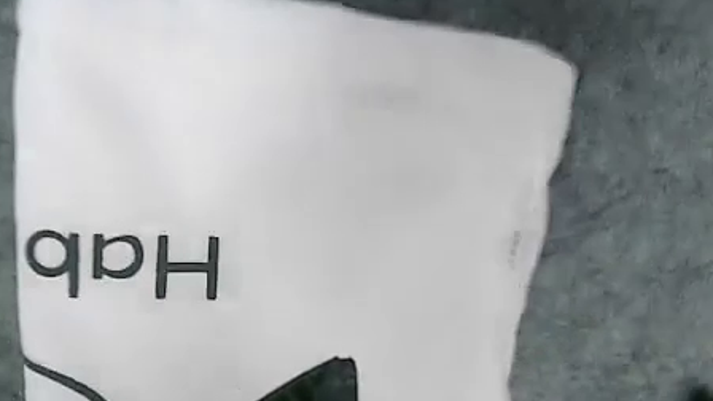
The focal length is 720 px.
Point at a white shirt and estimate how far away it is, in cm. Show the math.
Pixel: (280, 229)
Opposite edges: (16, 256), (514, 338)
Apparent size = sqrt((514 - 16)^2 + (338 - 256)^2) = 505 px
Real size: about 15.0 cm
Depth = focal length * real size / apparent size = 720 * 15.0 / 505 = 21.4 cm
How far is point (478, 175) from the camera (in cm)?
21.4
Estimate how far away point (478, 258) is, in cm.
22.0
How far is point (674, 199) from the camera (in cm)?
22.3
